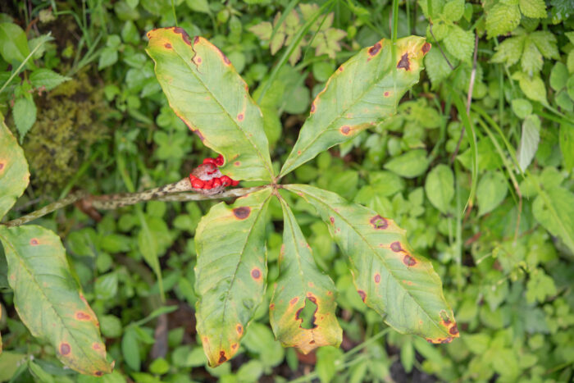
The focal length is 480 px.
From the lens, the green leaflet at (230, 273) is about 33.5 cm away.
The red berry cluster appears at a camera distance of 34.8 cm.
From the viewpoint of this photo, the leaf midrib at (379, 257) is 34.5 cm away.
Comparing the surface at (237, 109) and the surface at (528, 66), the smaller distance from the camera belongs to the surface at (237, 109).
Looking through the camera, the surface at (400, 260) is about 34.1 cm away.
